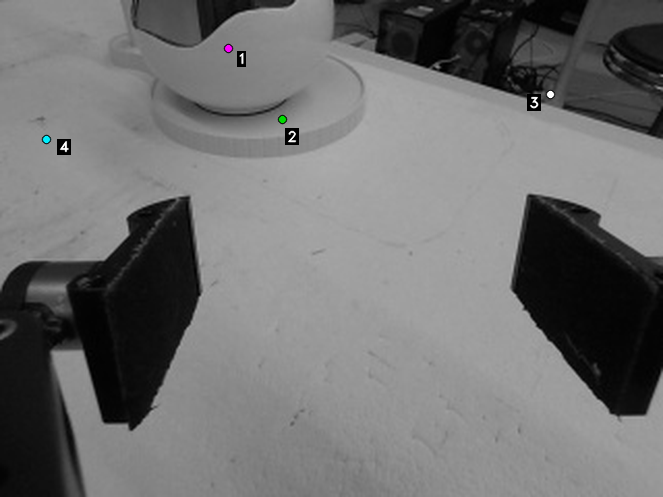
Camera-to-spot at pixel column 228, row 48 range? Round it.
26 centimetres

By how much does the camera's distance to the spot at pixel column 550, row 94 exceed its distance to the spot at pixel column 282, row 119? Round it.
139 centimetres

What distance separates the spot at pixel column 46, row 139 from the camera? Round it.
31 centimetres

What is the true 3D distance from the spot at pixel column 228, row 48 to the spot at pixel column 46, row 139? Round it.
16 centimetres

